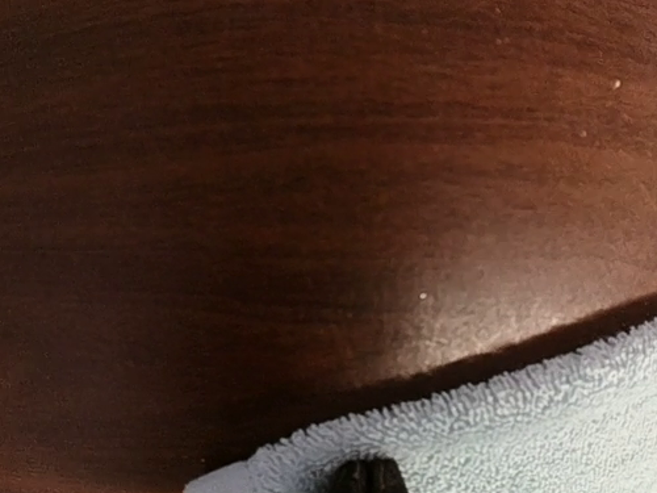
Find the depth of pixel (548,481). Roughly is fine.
10 centimeters
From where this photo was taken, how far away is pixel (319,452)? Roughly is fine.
9 centimeters
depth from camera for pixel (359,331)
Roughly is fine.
8 centimeters
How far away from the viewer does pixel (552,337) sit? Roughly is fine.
9 centimeters
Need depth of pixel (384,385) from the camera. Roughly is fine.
9 centimeters
